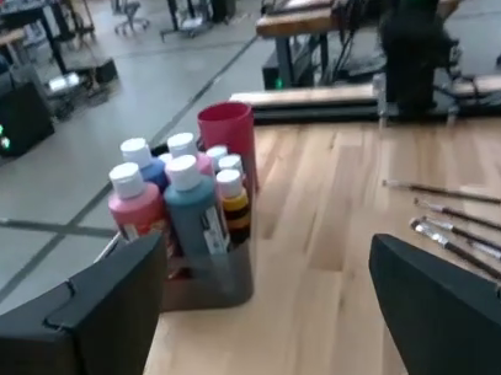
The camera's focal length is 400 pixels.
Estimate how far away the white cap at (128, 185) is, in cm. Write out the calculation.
Physical size ≈ 3.4 cm
Edge pixels: (120, 164), (133, 197)
Size in the image = sqrt((133 - 120)^2 + (197 - 164)^2) = 35 px
Depth = focal length * physical size / size in the image = 400 * 3.4 / 35 = 38.9 cm
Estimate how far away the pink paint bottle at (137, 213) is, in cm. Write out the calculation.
Physical size ≈ 4.8 cm
Edge pixels: (117, 224), (163, 201)
Size in the image = sqrt((163 - 117)^2 + (224 - 201)^2) = 51 px
Depth = focal length * physical size / size in the image = 400 * 4.8 / 51 = 37.6 cm
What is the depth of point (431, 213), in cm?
48.7
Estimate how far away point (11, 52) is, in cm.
352.5
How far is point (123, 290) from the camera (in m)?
0.07
